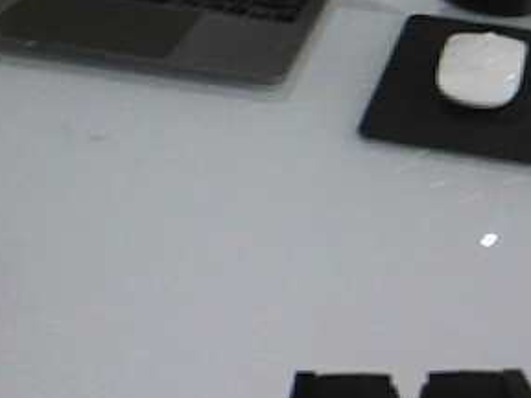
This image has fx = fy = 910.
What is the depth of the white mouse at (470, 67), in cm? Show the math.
True size ≈ 5.8 cm
Opposite edges: (439, 61), (520, 77)
Size in the image = √((520 - 439)² + (77 - 61)²) = 83 px
Depth = focal length × true size / size in the image = 910 × 5.8 / 83 = 63.6 cm
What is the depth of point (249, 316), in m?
0.440
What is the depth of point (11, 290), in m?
0.441
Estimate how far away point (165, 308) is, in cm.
43.9
